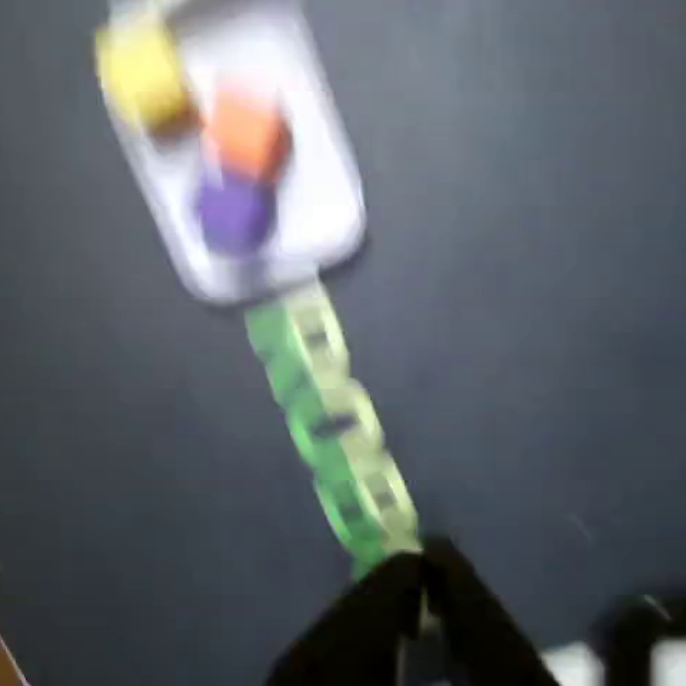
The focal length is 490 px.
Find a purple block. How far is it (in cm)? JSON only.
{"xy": [236, 207], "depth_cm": 21.1}
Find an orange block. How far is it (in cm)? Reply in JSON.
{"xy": [249, 132], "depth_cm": 20.2}
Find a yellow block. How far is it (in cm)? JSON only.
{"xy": [140, 72], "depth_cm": 20.2}
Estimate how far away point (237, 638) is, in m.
0.258
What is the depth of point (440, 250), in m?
0.221
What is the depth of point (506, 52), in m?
0.208
